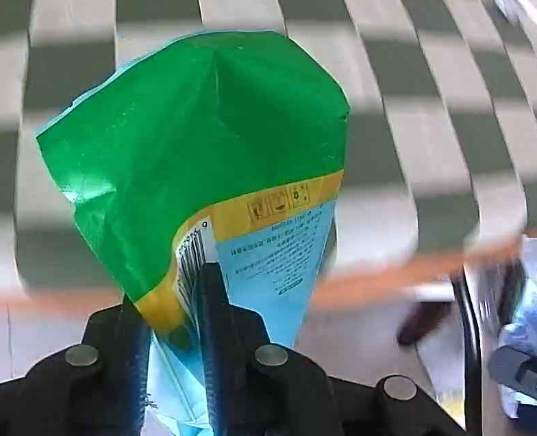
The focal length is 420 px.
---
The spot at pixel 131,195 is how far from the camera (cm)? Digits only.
8.3
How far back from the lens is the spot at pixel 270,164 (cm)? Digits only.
10.6
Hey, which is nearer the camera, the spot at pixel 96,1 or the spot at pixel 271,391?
spot at pixel 271,391
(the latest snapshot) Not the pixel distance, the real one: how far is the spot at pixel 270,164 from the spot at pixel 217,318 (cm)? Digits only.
4.1
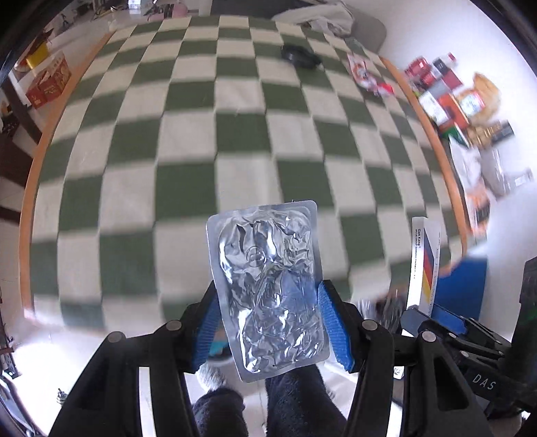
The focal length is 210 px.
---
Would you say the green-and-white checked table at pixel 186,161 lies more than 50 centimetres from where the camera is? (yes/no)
No
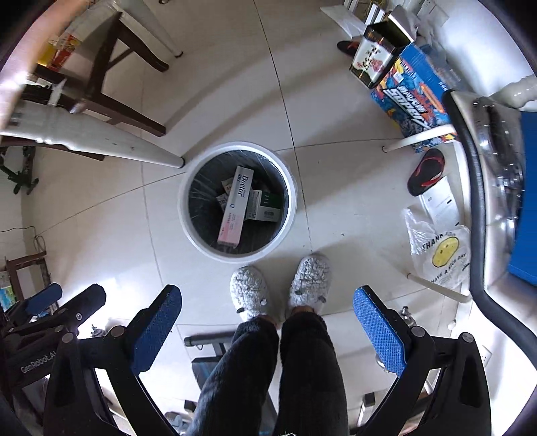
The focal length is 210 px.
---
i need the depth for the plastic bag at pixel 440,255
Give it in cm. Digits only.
51.8
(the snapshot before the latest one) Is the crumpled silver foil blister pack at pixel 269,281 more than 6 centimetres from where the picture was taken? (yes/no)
Yes
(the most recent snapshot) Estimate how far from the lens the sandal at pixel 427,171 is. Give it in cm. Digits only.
56.8
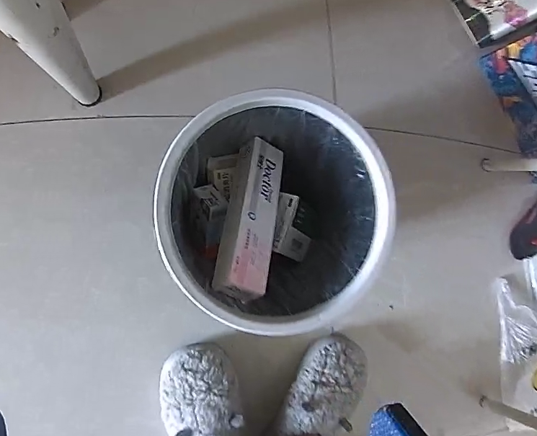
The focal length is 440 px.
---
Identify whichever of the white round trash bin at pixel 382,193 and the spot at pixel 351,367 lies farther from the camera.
spot at pixel 351,367
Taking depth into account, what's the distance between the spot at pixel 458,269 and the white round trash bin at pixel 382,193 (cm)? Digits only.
41.7
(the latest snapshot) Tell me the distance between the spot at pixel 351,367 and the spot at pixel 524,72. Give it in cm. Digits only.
62.7
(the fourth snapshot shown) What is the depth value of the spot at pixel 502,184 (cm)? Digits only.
80.7
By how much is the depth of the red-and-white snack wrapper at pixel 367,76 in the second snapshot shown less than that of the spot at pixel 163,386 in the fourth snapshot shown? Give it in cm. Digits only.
22.8
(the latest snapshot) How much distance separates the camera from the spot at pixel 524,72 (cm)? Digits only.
69.8
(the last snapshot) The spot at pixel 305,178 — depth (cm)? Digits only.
58.7
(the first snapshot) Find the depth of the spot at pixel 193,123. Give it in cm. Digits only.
9.0
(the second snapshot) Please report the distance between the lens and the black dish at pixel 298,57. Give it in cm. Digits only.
34.3
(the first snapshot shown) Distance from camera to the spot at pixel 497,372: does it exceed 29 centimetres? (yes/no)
Yes
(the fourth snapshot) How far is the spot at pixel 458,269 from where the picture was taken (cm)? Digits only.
78.0
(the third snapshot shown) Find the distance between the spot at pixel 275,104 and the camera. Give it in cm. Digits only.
62.2
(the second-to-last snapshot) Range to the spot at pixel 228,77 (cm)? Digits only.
62.2
